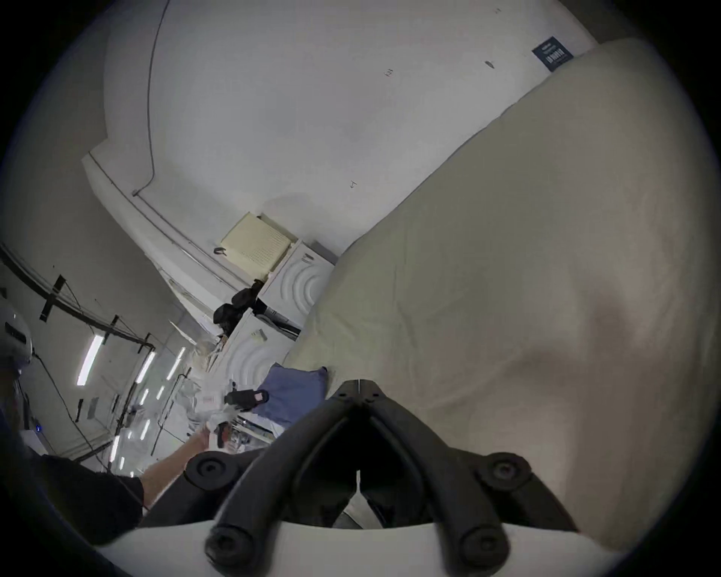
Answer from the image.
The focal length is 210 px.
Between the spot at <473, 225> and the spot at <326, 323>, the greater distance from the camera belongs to the spot at <326, 323>.
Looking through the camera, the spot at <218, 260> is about 191.4 cm away.
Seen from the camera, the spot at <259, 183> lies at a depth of 134.5 cm.
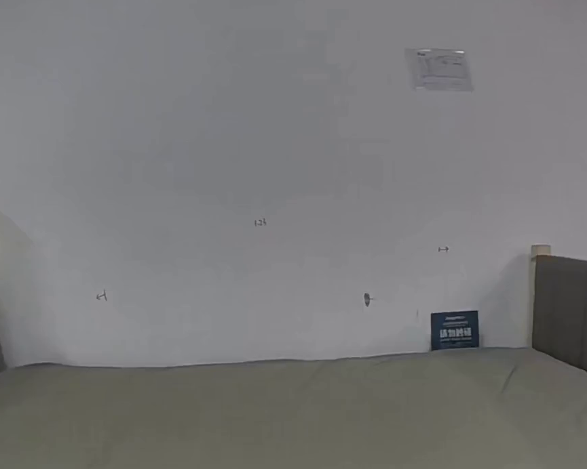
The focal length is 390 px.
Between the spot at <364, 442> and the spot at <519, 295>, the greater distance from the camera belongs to the spot at <519, 295>.
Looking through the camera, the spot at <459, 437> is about 61.7 cm away.
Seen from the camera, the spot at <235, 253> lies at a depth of 129.6 cm.
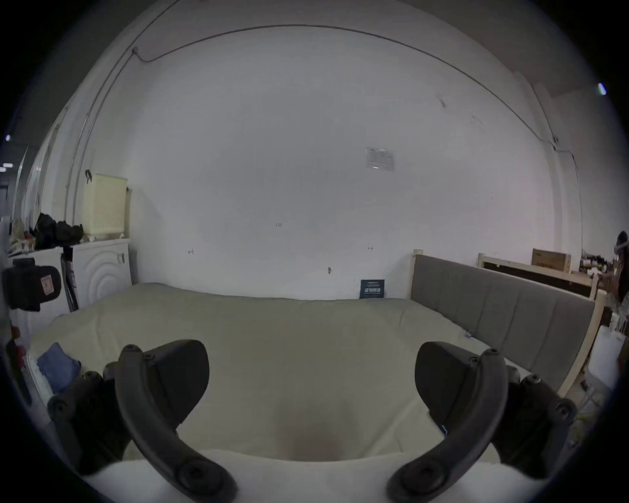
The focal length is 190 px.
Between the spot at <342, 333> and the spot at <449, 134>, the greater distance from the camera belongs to the spot at <449, 134>.
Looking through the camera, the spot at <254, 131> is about 106.5 cm away.
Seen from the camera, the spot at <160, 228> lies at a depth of 108.8 cm.
